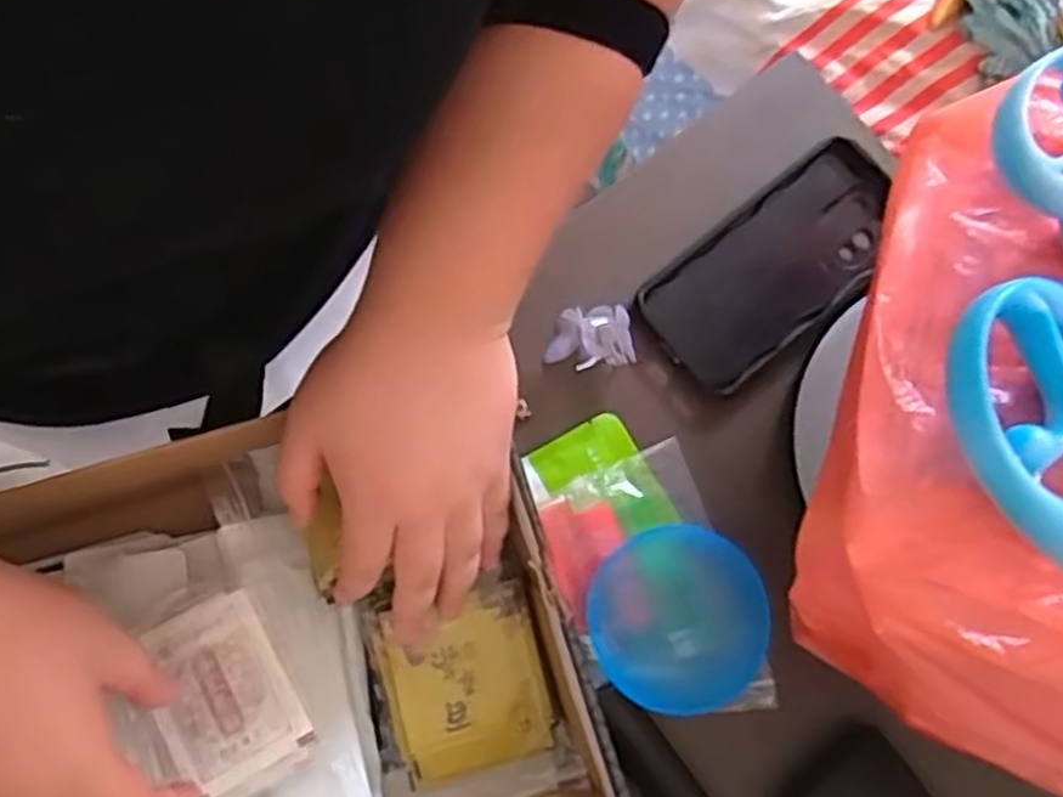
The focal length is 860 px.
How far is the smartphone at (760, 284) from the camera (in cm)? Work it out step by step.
Edges: (664, 356), (889, 179)
Actual size parallel to the image plane ≈ 16.5 cm
Size in pixels = sqrt((889 - 664)^2 + (356 - 179)^2) = 286 px
Depth = focal length * actual size / size in pixels = 860 * 16.5 / 286 = 49.6 cm
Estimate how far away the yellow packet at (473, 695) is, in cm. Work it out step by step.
Edges: (489, 578), (539, 754)
Actual size parallel to the image plane ≈ 8.5 cm
Size in pixels = sqrt((539 - 489)^2 + (754 - 578)^2) = 183 px
Depth = focal length * actual size / size in pixels = 860 * 8.5 / 183 = 39.9 cm
